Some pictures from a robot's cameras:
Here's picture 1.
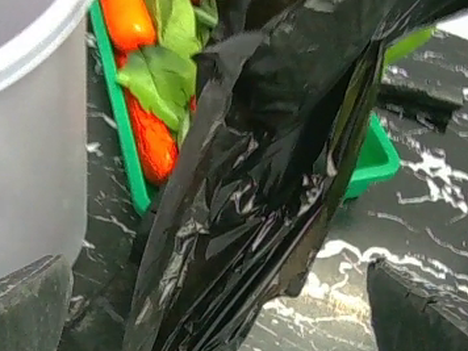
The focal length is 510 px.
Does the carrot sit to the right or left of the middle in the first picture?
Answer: Left.
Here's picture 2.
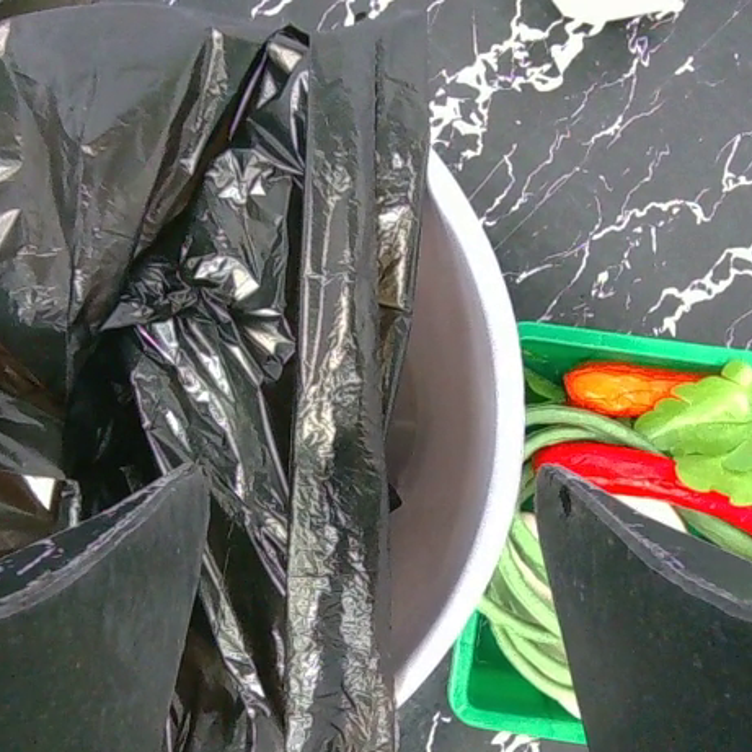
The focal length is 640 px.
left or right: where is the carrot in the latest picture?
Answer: Right.
